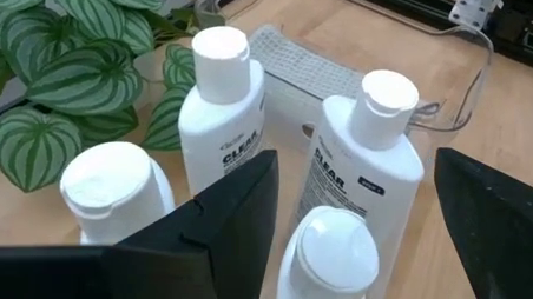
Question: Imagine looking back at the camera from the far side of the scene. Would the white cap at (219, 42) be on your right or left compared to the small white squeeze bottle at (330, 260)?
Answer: right

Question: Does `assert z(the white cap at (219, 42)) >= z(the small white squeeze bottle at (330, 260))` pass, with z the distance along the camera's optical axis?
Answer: yes

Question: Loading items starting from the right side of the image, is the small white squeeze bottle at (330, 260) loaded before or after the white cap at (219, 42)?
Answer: before

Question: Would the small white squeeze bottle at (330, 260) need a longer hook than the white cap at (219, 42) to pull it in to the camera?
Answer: no

